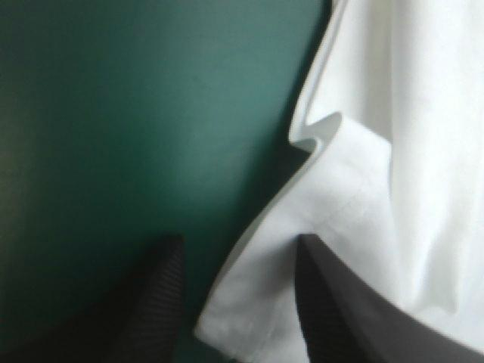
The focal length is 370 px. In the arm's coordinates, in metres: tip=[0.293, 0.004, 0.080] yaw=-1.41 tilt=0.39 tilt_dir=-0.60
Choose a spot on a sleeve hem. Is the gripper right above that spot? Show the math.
Sleeve hem: pixel (256, 303)
Spot straight below the gripper: (243, 261)
Offset right in the image: about 0.004 m
Offset up in the image: about -0.015 m
Image right, in the arm's axes = (cos(yaw), sin(yaw)) = (cos(-1.41), sin(-1.41)) = (0.160, -0.987)
Image up, in the arm's axes = (-sin(yaw), cos(yaw)) = (0.987, 0.160)
Move = offset right * image right + offset up * image up = 0.004 * (0.160, -0.987) + (-0.015) * (0.987, 0.160) = (-0.014, -0.006) m
Goal = tip + move = (0.293, 0.004) + (-0.014, -0.006) = (0.279, -0.002) m
Length of the move = sqrt((-0.014)^2 + (-0.006)^2) = 0.015 m
Lined up (within 0.02 m)? 0.015 < 0.02, so yes
